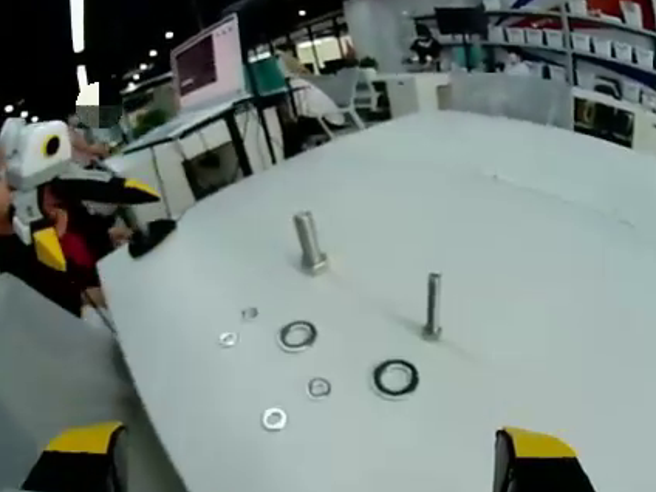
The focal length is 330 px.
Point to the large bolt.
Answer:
(311, 243)

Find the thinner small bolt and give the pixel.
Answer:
[432, 307]

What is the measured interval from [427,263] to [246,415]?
0.24 meters

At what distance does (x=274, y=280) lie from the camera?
39.4cm

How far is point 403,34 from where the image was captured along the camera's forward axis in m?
3.22

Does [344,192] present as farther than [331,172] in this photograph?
No

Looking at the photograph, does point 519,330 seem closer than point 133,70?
Yes

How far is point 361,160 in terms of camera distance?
2.575 ft

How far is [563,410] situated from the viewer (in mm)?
167

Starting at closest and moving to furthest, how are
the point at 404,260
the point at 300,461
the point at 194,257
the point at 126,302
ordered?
1. the point at 300,461
2. the point at 404,260
3. the point at 126,302
4. the point at 194,257

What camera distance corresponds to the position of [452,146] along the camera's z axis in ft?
2.50

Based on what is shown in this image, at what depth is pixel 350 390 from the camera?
23.3 cm

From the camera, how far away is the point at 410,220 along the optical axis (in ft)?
1.50

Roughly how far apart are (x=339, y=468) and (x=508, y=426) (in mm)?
119

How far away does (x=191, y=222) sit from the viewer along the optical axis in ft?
2.25

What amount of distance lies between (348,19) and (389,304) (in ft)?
13.78

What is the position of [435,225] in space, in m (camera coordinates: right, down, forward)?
(0.146, -0.031, 0.431)

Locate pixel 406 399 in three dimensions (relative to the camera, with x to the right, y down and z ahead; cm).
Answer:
(5.9, 10.9, 21.5)
